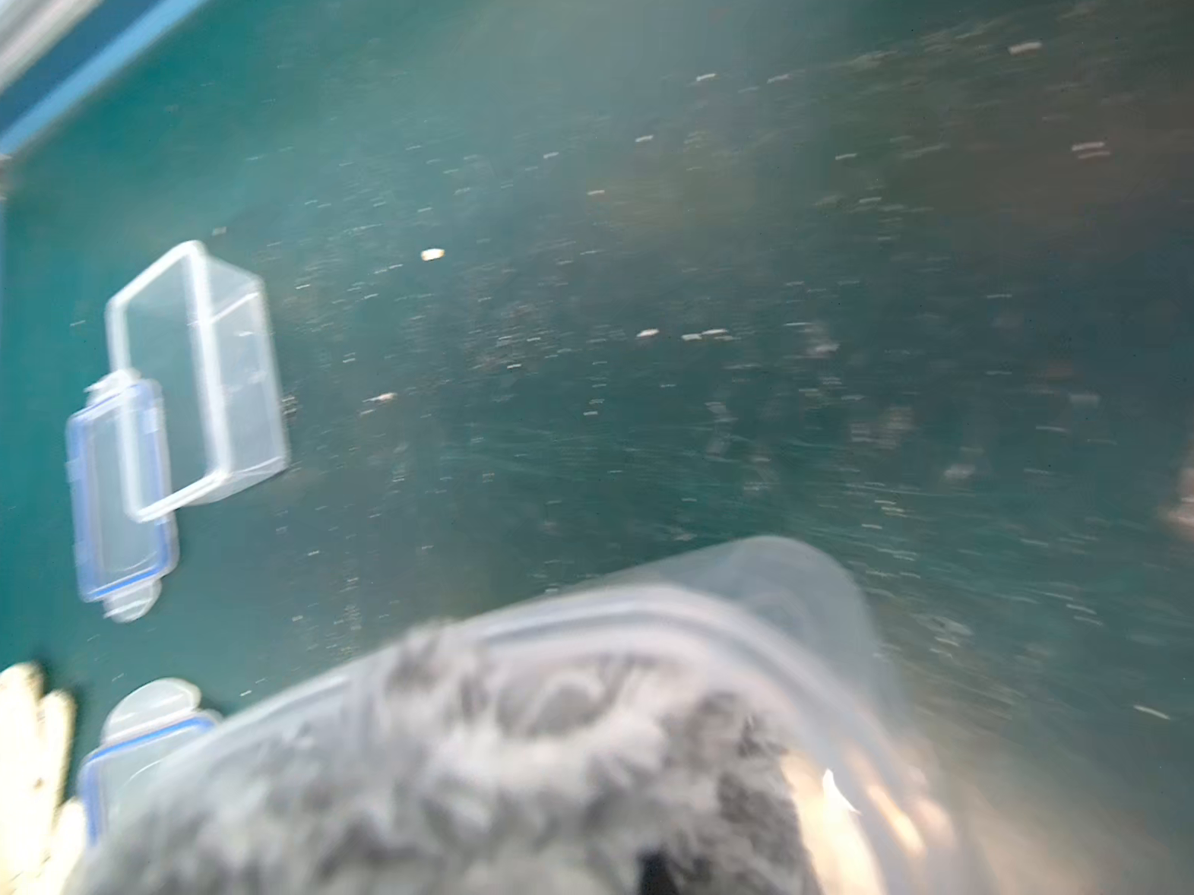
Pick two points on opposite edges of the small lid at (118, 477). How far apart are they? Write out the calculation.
True span ≈ 17.2 cm
Edge pixels: (109, 376), (132, 618)
Apparent span = sqrt((132 - 109)^2 + (618 - 376)^2) = 243 px
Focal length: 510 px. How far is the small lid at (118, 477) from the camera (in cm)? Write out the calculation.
Depth = focal length * true span / apparent span = 510 * 17.2 / 243 = 36.1 cm
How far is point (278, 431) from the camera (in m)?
0.313
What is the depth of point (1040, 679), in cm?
15.7
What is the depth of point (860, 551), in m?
0.179
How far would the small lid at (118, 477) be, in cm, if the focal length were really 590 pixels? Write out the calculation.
Depth = focal length * true span / apparent span = 590 * 17.2 / 243 = 41.8 cm
